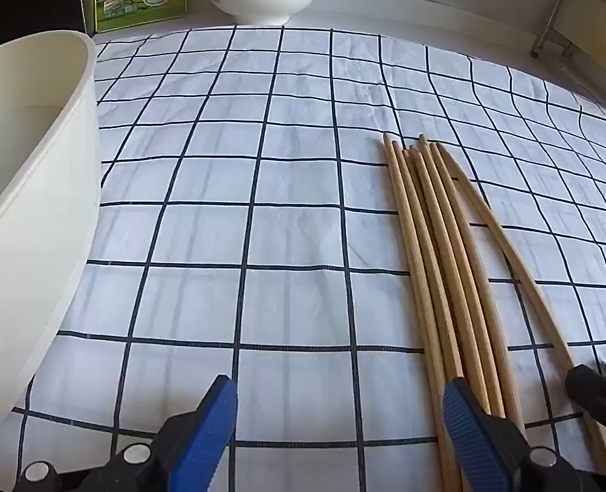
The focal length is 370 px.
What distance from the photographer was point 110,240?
0.563 feet

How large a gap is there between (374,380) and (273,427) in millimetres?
44

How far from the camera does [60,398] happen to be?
12.0 cm

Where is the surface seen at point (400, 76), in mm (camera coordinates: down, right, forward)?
(-157, 84, 305)

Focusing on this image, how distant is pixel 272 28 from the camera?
32.0cm

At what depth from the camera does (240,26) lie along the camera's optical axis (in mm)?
321

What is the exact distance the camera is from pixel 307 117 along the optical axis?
248mm

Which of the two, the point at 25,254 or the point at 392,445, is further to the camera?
the point at 392,445

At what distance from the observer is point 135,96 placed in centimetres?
25.9

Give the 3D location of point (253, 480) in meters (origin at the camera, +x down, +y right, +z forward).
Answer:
(0.081, -0.019, 0.110)

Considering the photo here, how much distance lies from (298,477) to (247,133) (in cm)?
19.7

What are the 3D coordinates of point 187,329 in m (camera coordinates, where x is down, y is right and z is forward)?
(0.034, -0.048, 0.146)

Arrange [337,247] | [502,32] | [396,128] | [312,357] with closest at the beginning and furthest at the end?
[312,357], [337,247], [396,128], [502,32]

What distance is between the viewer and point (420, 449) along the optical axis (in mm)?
120

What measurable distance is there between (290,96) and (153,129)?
10.3cm

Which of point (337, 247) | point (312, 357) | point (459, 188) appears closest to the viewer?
point (312, 357)

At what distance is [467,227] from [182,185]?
0.519 ft

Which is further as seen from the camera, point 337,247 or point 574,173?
point 574,173

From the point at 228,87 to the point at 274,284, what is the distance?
0.183m

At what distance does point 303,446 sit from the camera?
0.119m

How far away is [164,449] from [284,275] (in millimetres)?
101

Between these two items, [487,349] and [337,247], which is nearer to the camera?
[487,349]

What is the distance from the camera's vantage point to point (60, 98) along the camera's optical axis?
0.657 feet
